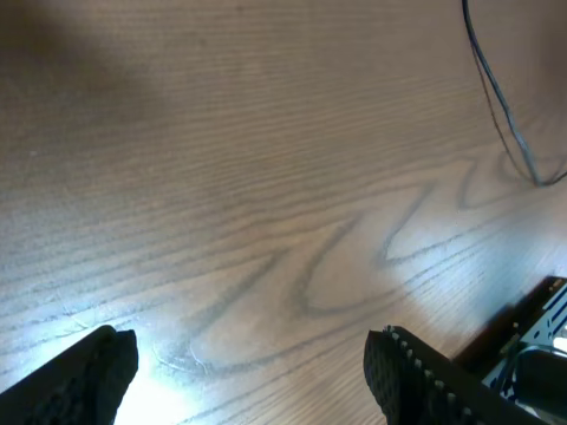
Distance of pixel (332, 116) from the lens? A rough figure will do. 30 cm
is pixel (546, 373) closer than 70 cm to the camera yep
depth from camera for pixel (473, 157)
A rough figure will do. 44 cm
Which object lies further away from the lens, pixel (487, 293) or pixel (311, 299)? pixel (487, 293)
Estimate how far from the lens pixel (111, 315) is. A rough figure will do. 20 cm
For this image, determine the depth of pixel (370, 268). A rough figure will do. 33 cm
